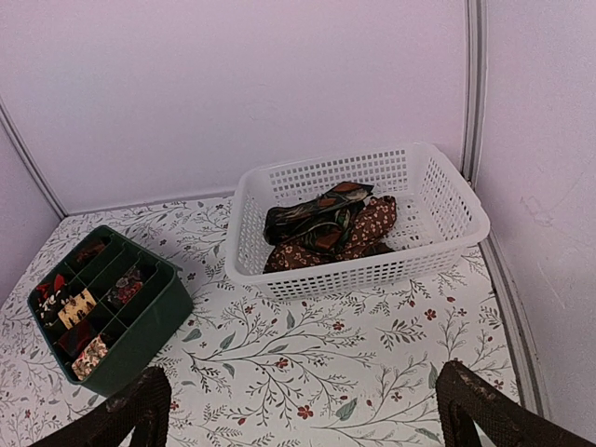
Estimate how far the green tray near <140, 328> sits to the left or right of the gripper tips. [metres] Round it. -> Should be 0.22 metres left.
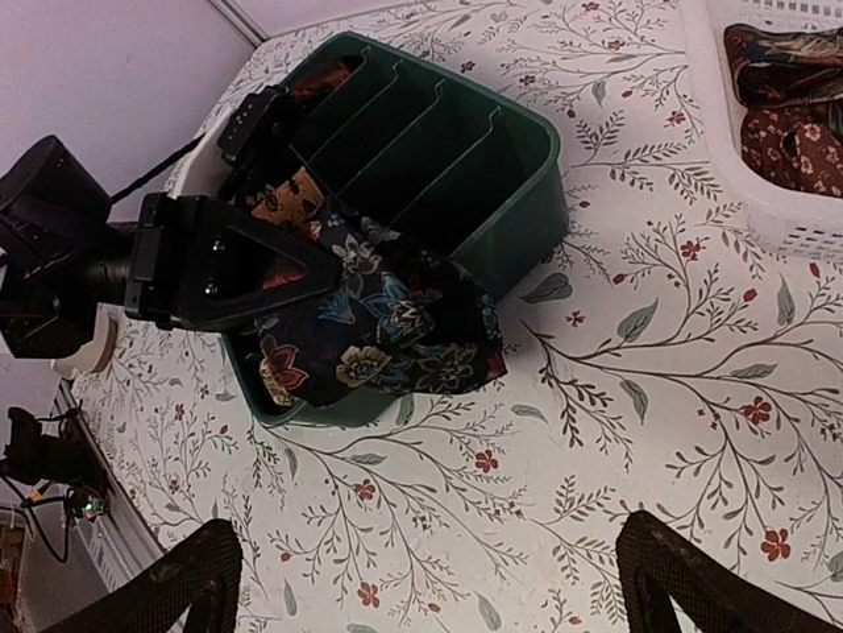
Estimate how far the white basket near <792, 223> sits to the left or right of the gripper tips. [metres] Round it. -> Should be 0.14 metres right.
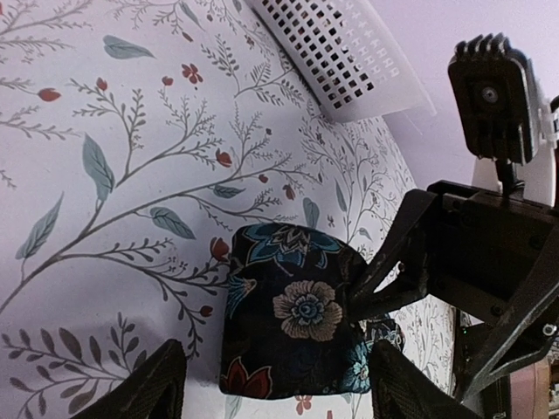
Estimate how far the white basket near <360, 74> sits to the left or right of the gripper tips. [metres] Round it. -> Should be 0.08 metres right.
